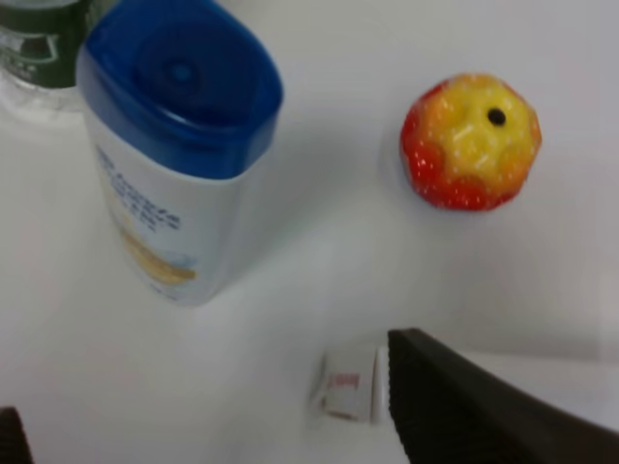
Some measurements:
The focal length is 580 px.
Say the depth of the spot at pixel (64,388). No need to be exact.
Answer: 256 millimeters
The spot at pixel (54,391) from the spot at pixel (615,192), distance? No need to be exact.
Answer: 295 millimeters
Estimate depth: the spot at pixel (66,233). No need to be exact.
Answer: 273 millimeters
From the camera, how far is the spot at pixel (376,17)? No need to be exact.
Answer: 329 millimeters
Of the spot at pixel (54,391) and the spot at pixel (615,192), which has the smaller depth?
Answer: the spot at pixel (54,391)
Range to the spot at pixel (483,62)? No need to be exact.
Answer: 330 millimeters
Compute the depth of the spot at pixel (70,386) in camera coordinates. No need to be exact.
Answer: 256 millimeters
